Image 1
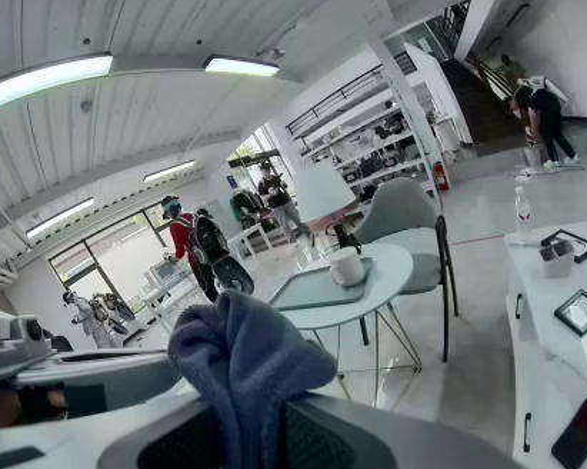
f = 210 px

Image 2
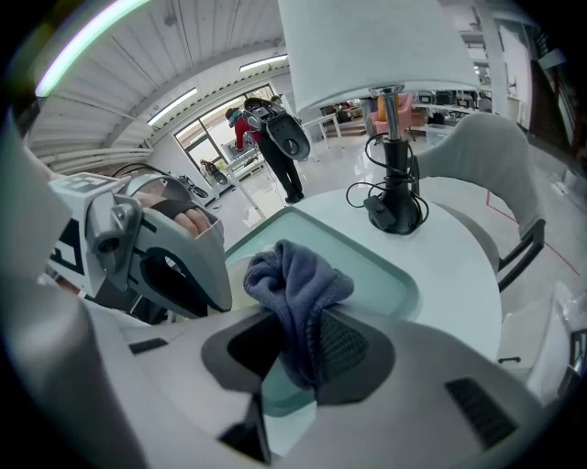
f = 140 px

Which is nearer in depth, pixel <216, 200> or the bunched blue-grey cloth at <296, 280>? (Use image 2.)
The bunched blue-grey cloth at <296, 280>
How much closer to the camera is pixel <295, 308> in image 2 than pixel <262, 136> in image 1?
4.78 meters
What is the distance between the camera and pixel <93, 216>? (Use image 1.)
3.53 meters
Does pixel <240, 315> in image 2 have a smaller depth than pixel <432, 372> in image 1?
Yes
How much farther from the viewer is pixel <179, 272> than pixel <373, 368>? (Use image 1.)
1.19 meters
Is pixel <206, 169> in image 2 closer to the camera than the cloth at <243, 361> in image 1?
No
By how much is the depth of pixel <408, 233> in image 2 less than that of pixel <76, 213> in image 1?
2.84 meters
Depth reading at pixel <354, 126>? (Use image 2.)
2.87 meters
